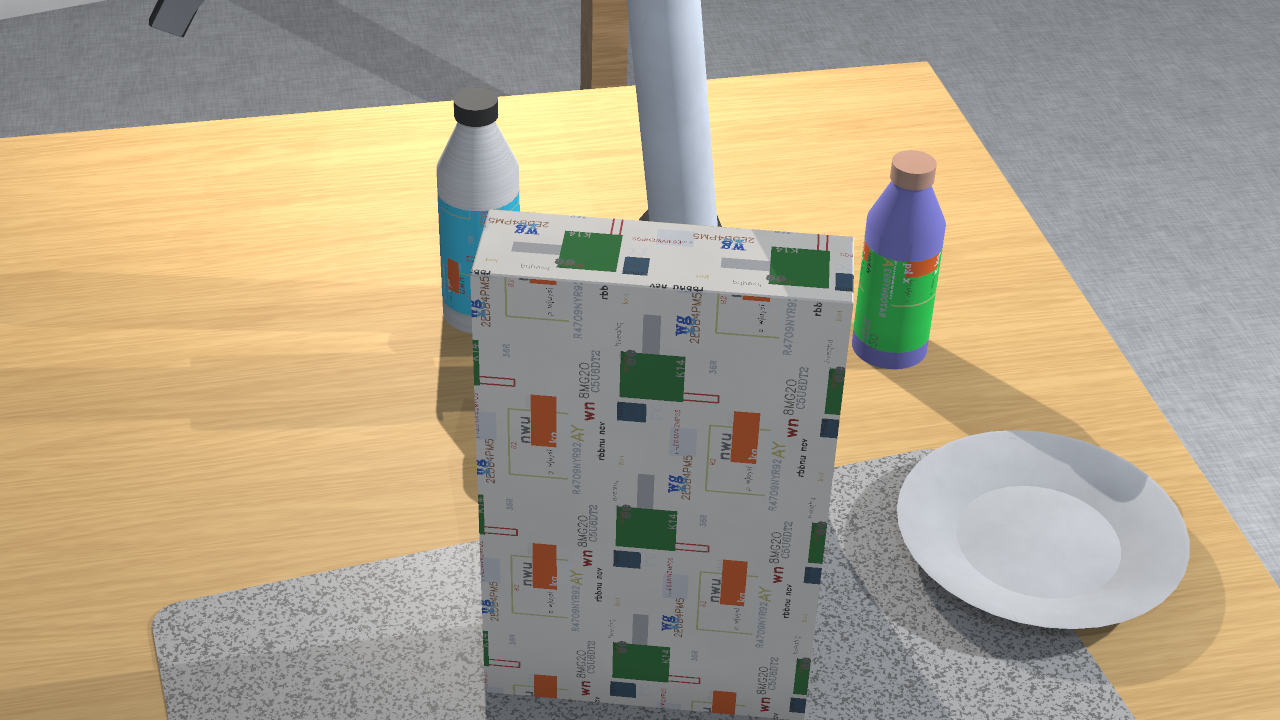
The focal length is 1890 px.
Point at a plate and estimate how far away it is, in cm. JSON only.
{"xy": [1043, 529], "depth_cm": 121.3}
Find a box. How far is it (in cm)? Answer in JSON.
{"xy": [655, 457], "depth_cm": 97.4}
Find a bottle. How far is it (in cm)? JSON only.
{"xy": [900, 266], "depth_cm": 129.4}
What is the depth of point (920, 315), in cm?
132.4
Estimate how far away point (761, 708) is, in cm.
108.2
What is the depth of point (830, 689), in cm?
110.6
